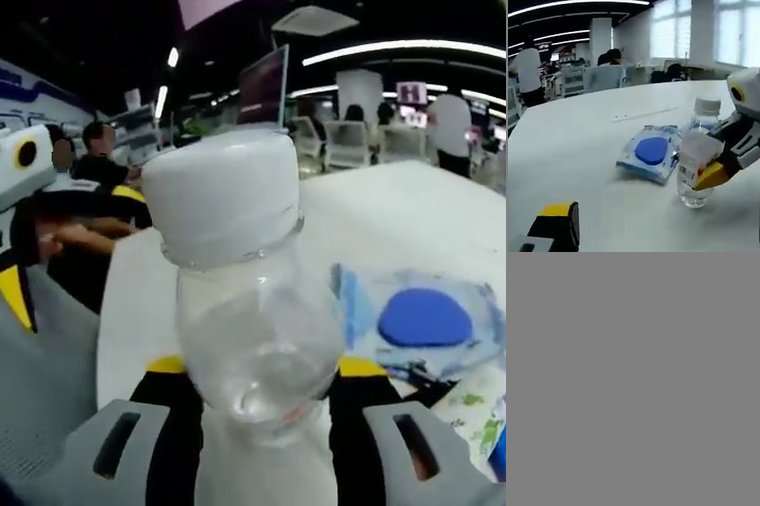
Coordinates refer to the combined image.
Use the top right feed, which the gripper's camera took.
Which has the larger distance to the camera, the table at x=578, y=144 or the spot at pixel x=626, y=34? the spot at pixel x=626, y=34
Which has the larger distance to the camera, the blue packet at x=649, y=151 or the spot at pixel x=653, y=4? the spot at pixel x=653, y=4
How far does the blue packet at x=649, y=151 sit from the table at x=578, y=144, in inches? ~8.6 in
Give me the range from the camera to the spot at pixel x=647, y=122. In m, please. ~0.572 m
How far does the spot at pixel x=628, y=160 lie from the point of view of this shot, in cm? ~35.5 cm
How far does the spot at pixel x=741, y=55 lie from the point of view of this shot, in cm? ~205.4 cm
